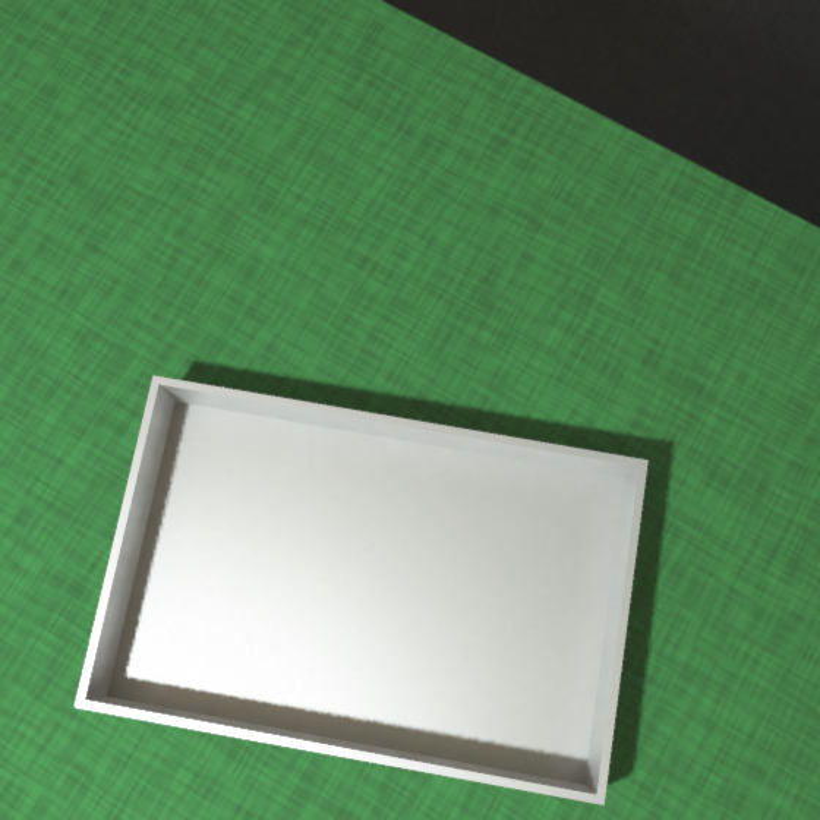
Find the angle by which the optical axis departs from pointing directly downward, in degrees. 13
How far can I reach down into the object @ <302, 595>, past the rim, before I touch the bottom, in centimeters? 3.3
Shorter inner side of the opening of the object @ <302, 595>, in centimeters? 14.1
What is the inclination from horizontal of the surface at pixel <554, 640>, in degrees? 0
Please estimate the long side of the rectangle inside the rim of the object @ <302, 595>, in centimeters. 22.0
